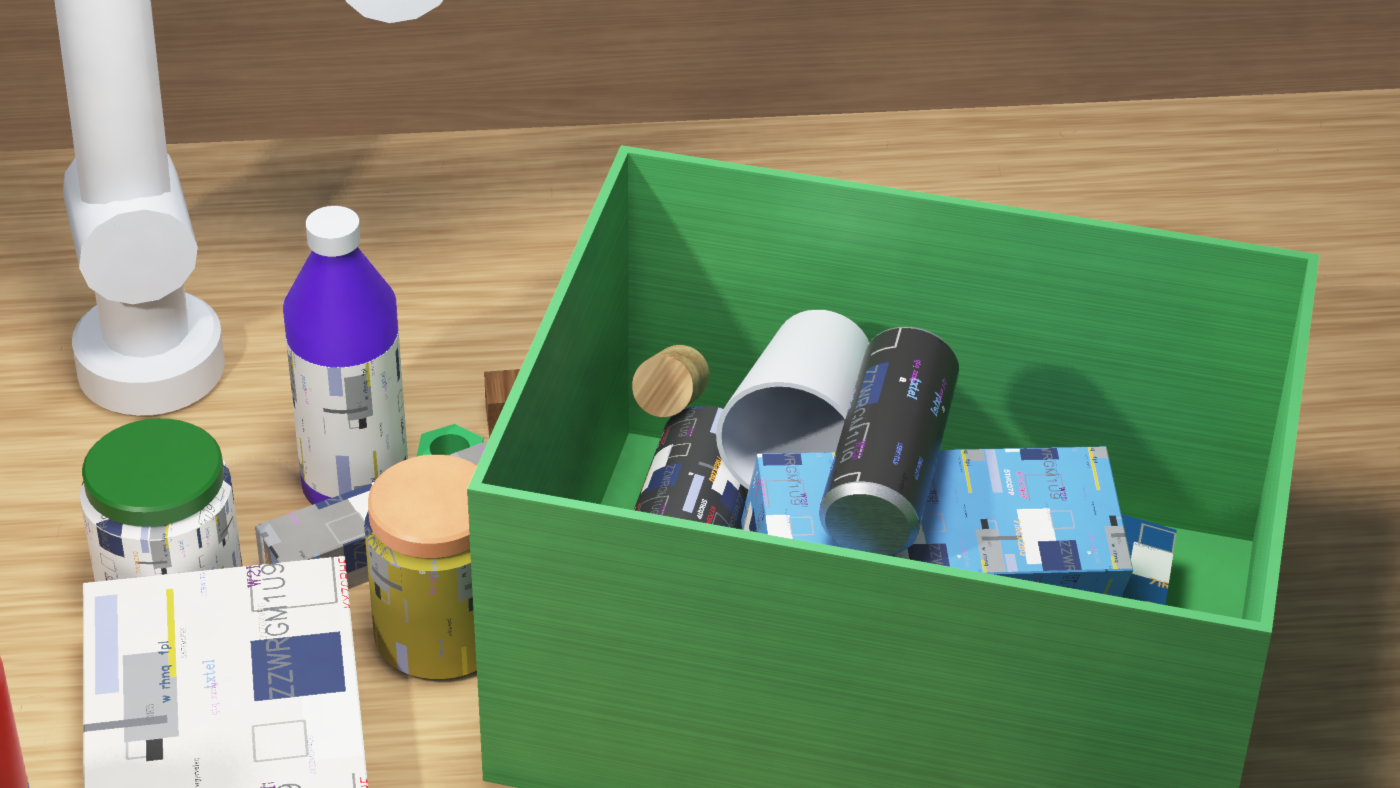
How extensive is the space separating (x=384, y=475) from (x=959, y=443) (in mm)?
359

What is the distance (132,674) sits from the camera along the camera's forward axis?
1.550 m

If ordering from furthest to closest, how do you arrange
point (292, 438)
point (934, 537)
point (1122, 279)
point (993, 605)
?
point (292, 438) > point (1122, 279) > point (934, 537) > point (993, 605)

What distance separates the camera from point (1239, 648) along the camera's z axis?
1365mm

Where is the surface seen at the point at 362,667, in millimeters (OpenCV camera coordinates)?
(-193, 157, 1628)

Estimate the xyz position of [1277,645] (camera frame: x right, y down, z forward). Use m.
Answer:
(0.336, 0.146, 1.652)

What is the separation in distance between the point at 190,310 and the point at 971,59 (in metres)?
1.611

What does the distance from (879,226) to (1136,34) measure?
1750 mm

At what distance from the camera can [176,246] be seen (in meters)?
1.716

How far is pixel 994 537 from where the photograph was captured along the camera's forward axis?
1.513m

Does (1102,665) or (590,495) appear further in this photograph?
(590,495)

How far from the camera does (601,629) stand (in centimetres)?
146.3

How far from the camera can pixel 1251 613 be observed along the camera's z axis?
1.512 m

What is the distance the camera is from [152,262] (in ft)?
5.636

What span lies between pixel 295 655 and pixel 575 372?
0.221 metres

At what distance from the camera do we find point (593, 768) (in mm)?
1536

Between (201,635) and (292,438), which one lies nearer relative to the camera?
(201,635)
